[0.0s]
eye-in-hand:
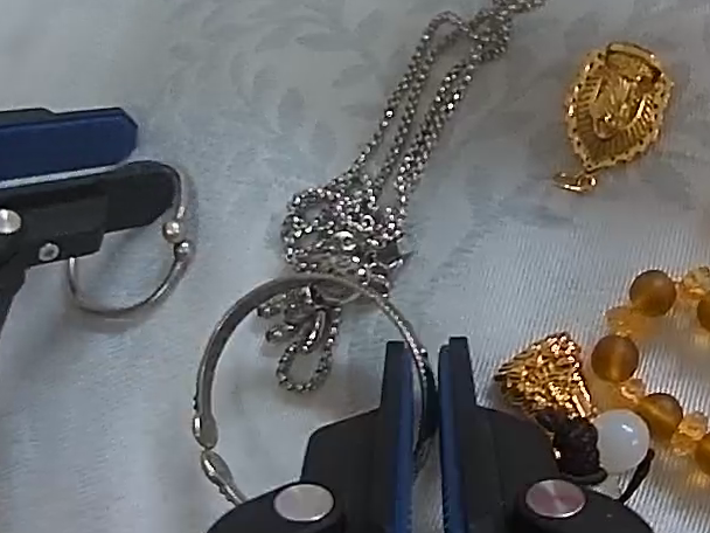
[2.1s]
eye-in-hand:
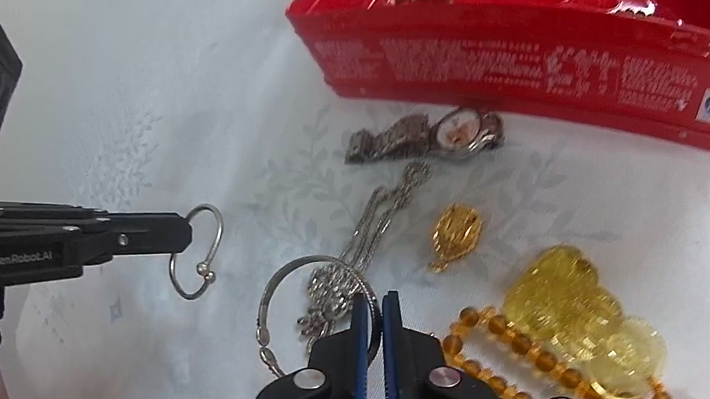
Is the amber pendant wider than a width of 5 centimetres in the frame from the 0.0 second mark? no
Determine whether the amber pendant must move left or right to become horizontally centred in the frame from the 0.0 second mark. left
